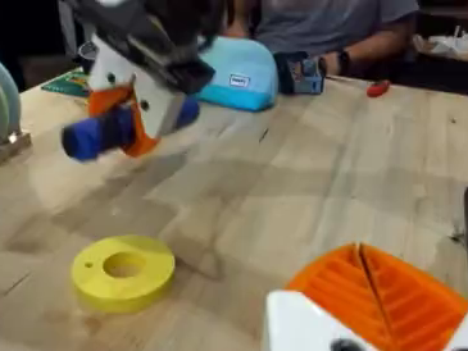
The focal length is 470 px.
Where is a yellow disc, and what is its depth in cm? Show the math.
Location: (125, 264)
Edge pixels: (72, 274), (171, 274)
Span in pixels = 171 - 72 = 99 px
Real span ≈ 8.4 cm
Distance from the camera = focal length * real span / span in pixels = 470 * 8.4 / 99 = 39.9 cm
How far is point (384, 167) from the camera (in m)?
0.630
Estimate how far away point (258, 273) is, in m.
0.438
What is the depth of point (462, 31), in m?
1.766
